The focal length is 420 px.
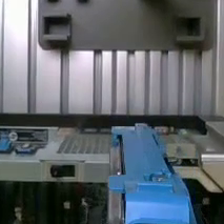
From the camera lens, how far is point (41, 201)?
49.3 cm

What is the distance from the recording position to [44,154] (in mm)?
354

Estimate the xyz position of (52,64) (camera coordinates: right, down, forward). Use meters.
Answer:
(-0.071, -0.056, 0.488)

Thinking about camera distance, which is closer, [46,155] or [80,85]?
[46,155]

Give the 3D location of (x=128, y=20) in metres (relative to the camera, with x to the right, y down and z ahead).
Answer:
(0.020, -0.107, 0.477)

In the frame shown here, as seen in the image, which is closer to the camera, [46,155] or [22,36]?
[46,155]

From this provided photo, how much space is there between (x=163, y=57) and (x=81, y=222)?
21.4 cm

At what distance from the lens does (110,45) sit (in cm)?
48.2

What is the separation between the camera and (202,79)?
49.3 cm

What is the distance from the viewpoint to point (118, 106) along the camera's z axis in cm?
49.6

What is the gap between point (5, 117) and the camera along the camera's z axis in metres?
0.481

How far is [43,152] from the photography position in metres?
0.363

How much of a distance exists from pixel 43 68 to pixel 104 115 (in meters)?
0.091

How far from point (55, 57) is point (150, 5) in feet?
0.420

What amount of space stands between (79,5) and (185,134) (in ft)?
0.622

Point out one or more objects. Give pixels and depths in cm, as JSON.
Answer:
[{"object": "disk", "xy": [154, 211], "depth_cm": 10.5}]

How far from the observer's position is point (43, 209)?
19.45 inches
